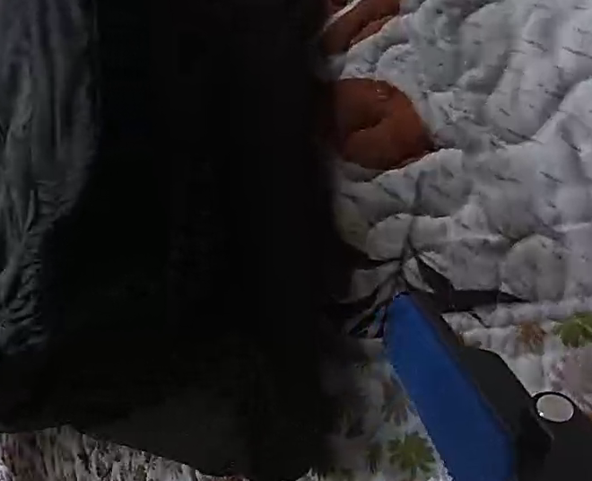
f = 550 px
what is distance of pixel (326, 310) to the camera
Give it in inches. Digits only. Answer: 7.0
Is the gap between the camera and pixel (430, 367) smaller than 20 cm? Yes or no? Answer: Yes.
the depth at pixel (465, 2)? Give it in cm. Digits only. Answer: 14.3
